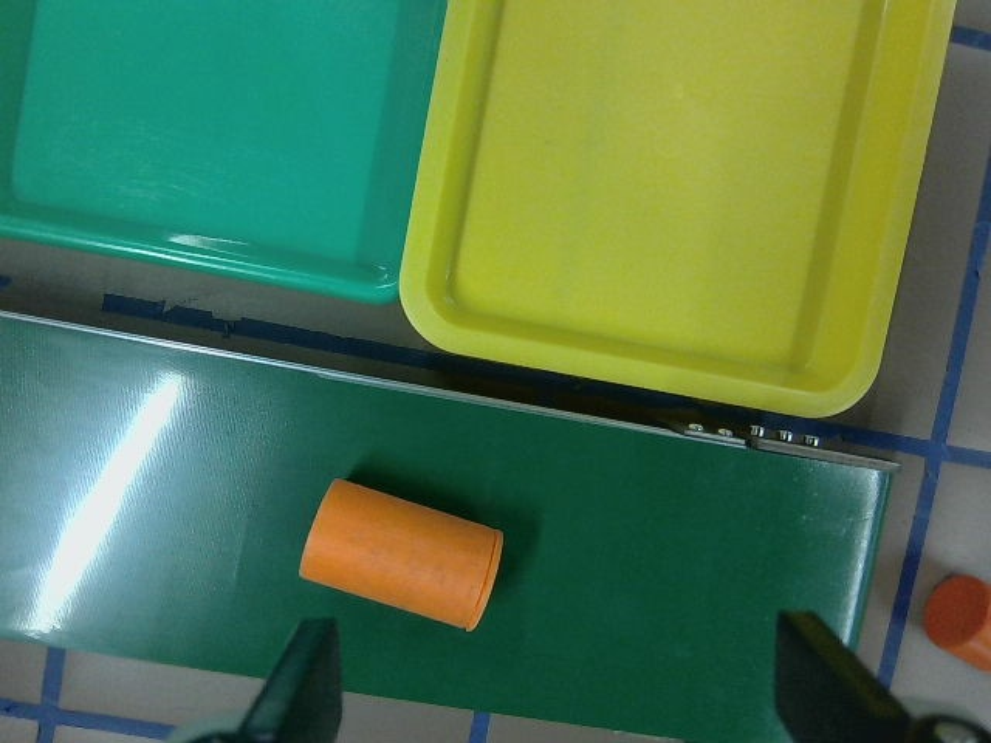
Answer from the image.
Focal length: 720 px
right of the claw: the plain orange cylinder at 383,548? nope
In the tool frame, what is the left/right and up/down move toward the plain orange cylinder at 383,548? 6.3 centimeters to the left / 3.7 centimeters down
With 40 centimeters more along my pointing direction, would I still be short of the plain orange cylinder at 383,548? nope
